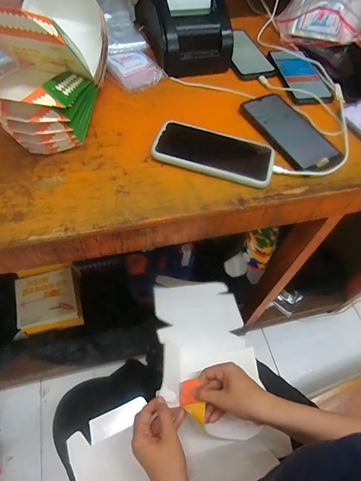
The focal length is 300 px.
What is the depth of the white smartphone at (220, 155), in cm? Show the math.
Opposite edges: (155, 138), (272, 170)
Real size across the view ≈ 17.4 cm
Apparent size = √((272 - 155)² + (170 - 138)²) = 121 px
Distance from the camera = focal length · real size / apparent size = 300 · 17.4 / 121 = 43.1 cm
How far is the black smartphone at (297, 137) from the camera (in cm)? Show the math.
Opposite edges: (253, 99), (326, 169)
Real size across the view ≈ 15.7 cm
Apparent size = √((326 - 253)² + (169 - 99)²) = 101 px
Distance from the camera = focal length · real size / apparent size = 300 · 15.7 / 101 = 46.6 cm
